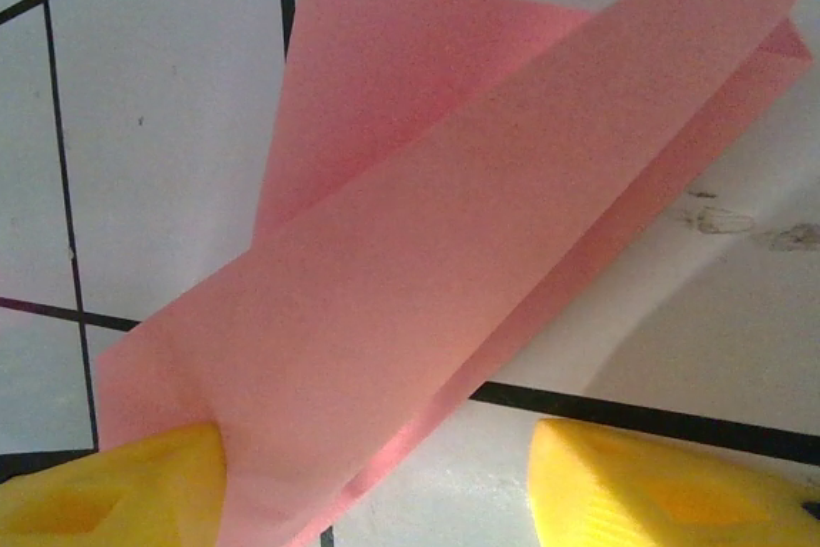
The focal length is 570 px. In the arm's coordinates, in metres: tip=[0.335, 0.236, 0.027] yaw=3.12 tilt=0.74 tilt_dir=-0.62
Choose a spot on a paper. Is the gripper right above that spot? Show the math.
Paper: at (475, 146)
Where the gripper would land: (395, 437)
Offset right in the picture ≈ 0.015 m
Offset up in the picture ≈ 0.049 m
Picture right, in the arm's axes = (cos(yaw), sin(yaw)) = (cos(3.12), sin(3.12)) = (-1.000, 0.022)
Picture up, in the arm's axes = (-sin(yaw), cos(yaw)) = (-0.022, -1.000)
Move = offset right × picture right + offset up × picture up = 0.015 × (-1.000, 0.022) + 0.049 × (-0.022, -1.000) = (-0.016, -0.049) m
Target = tip + move = (0.335, 0.236) + (-0.016, -0.049) = (0.319, 0.187) m
Length of the move = √((-0.016)² + (-0.049)²) = 0.052 m
Lined up (within 0.02 m)? 0.052 ≥ 0.02, so no
